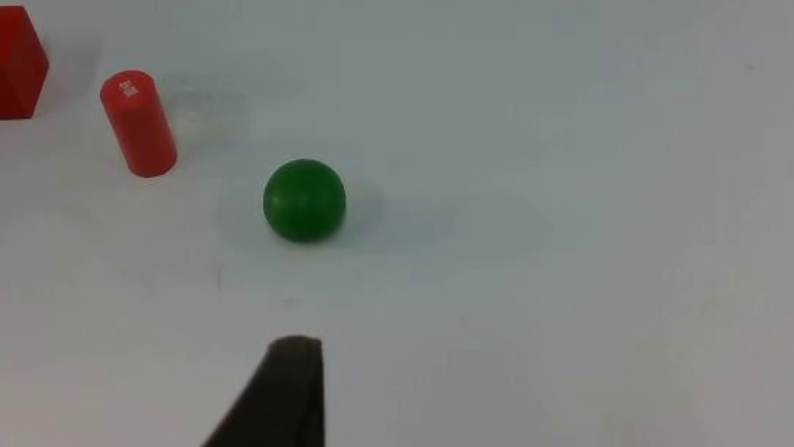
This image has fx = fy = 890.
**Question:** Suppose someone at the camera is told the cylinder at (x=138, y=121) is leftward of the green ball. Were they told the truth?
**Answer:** Yes.

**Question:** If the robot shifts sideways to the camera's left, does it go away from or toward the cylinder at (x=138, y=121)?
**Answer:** Toward.

